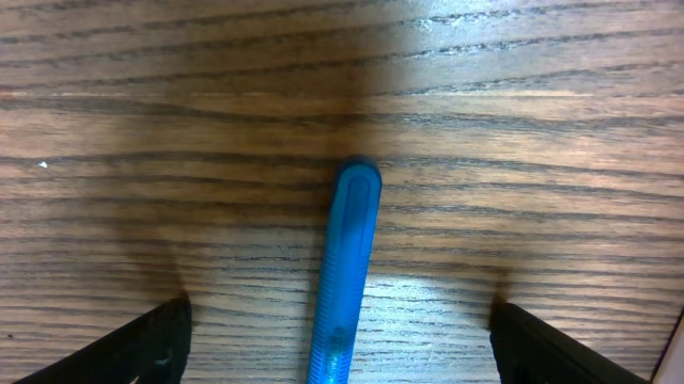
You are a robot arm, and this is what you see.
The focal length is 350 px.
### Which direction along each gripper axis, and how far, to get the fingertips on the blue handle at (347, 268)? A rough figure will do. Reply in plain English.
0.00 m right, 0.02 m up and 0.01 m back, relative to the hand.

